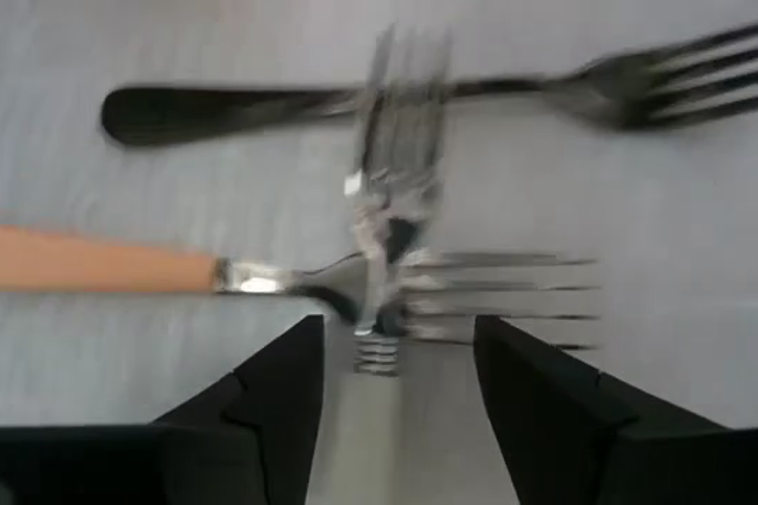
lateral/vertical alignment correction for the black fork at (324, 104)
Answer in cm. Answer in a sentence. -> The planar move that aligns the end effector with the black fork at (324, 104) is 2.0 centimetres left and 5.2 centimetres up.
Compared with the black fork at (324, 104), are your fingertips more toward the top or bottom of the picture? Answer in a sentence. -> The fingertips are nearer the bottom of the picture than the black fork at (324, 104).
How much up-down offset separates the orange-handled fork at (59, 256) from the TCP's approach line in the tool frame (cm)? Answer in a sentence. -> The up/down move of the end effector in its own frame that lines it up with the orange-handled fork at (59, 256) is 1.2 centimetres up.
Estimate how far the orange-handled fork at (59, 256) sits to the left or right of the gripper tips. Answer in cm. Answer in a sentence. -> To be in line with the orange-handled fork at (59, 256), the fingertips should slide 9.5 centimetres left.
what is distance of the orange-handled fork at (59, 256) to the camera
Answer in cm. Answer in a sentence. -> The depth of the orange-handled fork at (59, 256) is 12.9 centimetres.
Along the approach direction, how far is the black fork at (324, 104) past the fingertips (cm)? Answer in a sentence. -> For the fingertips to be even with the black fork at (324, 104), the arm must advance 4.5 centimetres.
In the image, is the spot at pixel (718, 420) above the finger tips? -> No.
